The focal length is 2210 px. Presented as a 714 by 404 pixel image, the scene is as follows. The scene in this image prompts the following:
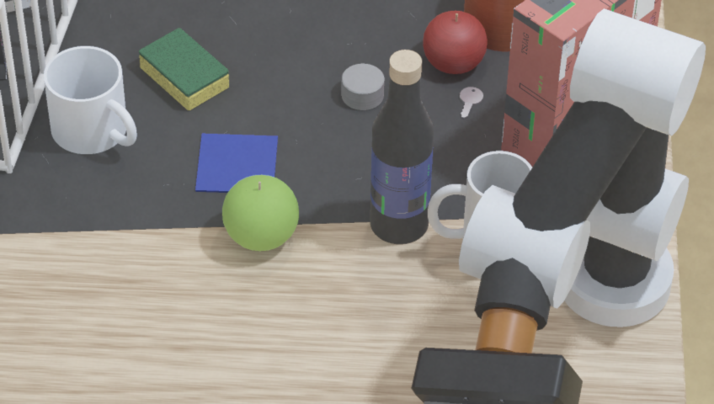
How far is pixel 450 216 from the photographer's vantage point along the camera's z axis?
225.5 cm

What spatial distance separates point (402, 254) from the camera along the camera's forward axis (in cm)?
222.1

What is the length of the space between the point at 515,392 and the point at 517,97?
0.41 metres

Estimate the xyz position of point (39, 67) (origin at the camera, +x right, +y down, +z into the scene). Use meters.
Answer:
(-0.339, -0.143, 2.362)

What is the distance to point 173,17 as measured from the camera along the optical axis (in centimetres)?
244.4

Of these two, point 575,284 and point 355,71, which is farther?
point 355,71

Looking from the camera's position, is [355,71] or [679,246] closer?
[355,71]

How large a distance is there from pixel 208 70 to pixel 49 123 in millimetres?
177

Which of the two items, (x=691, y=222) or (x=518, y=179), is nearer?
(x=518, y=179)

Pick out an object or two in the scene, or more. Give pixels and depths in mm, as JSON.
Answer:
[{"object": "sponge", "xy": [183, 68], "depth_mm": 2353}, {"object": "tile", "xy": [233, 160], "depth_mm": 2299}]

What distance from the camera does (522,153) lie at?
226.4 centimetres

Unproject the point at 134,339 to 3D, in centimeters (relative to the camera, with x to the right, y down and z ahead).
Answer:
(-21.6, 13.4, 214.6)

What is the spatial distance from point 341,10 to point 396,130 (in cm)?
37.2

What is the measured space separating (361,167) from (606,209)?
12.87 inches

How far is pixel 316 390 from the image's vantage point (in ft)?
6.92

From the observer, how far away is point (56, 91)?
2.32m

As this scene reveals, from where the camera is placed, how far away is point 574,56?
7.038 ft

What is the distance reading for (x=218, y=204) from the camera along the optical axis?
226.3 centimetres
